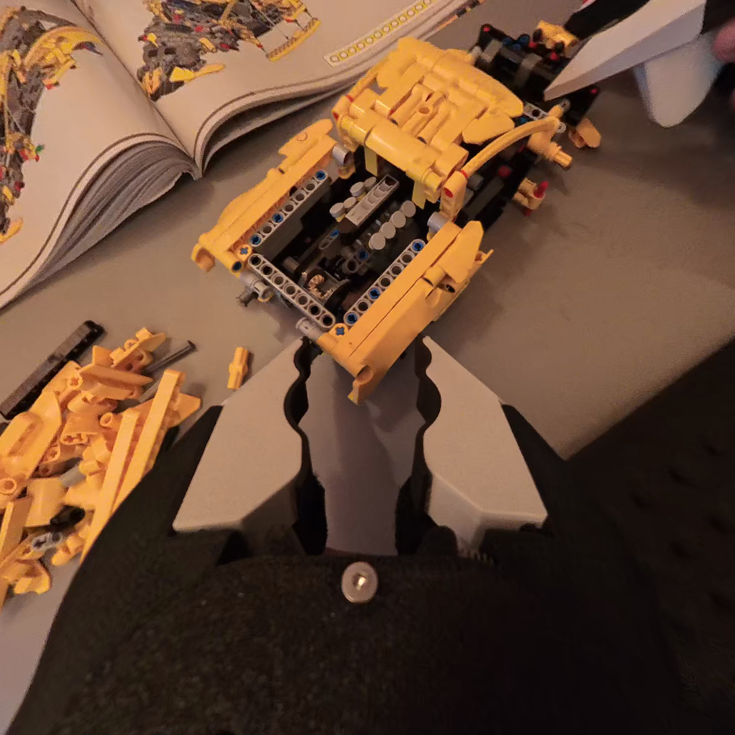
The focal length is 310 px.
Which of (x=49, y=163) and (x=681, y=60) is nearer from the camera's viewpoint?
(x=681, y=60)

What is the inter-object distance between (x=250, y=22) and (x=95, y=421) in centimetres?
29.3

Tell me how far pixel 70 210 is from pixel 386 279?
193mm

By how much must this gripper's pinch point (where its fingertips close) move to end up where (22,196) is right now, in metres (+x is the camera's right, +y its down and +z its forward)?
(-0.221, -0.095, 0.044)

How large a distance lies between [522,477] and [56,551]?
23.6 cm

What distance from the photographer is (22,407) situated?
18.1 cm

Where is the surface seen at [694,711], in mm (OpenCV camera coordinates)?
(133, 139, 125)

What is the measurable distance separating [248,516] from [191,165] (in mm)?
233

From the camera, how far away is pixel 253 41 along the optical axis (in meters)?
0.22

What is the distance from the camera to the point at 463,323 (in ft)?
0.61

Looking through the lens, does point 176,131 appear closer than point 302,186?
No

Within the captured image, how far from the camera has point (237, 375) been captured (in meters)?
0.18

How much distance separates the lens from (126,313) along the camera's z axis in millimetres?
195

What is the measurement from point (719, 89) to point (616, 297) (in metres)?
0.18

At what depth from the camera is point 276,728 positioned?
0.04 metres

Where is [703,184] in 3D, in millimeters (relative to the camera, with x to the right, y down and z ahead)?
(214, -116, 196)

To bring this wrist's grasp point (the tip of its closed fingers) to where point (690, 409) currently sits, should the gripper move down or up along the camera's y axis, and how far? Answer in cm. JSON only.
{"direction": "down", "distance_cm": 3.5}

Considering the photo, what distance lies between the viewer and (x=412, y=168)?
0.431ft

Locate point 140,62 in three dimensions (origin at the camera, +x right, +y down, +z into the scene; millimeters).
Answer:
(-152, -204, 207)

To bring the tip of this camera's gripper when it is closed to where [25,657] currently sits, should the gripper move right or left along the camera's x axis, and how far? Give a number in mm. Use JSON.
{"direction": "left", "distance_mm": 174}

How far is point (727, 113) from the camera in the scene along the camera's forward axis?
206 millimetres

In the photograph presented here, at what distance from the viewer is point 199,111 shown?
0.19 metres

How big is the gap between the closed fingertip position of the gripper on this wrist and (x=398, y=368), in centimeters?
3.7

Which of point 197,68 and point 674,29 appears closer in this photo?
point 674,29

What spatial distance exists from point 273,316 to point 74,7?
27.3 cm
